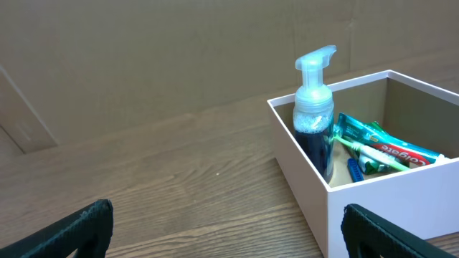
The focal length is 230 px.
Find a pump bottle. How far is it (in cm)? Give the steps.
Pixel: (314, 122)
Endpoints: (293, 113), (333, 114)
Size in the image = √((333 - 293)² + (114 - 113)²) = 40 px
Actual size ≈ 4.4 cm
Distance = focal length · actual size / size in the image = 230 · 4.4 / 40 = 25.3 cm
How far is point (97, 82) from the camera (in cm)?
55.9
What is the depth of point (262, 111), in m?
0.537
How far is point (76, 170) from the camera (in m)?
0.488
